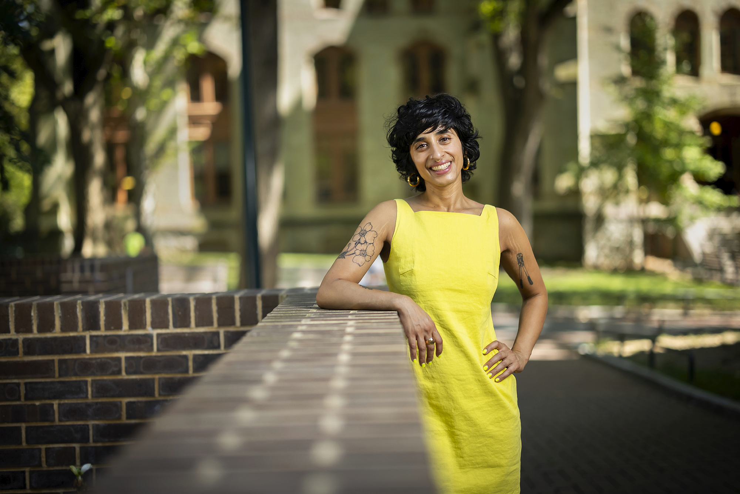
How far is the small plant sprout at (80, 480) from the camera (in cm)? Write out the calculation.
Endpoints: (80, 466), (80, 492)
Physical size ≈ 10.9 cm
Size in the image = 492 − 466 = 26 px
Focal length ≈ 650 px
Distance from the camera = focal length × physical size ÷ size in the image = 650 × 10.9 ÷ 26 = 272.5 cm
